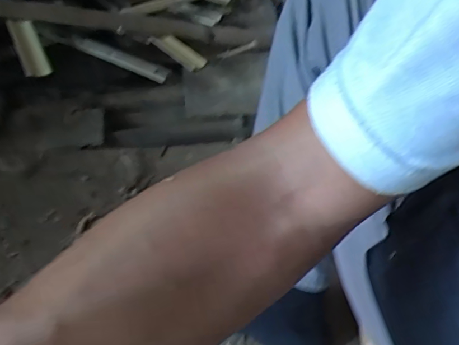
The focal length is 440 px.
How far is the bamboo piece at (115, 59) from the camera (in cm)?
89.2
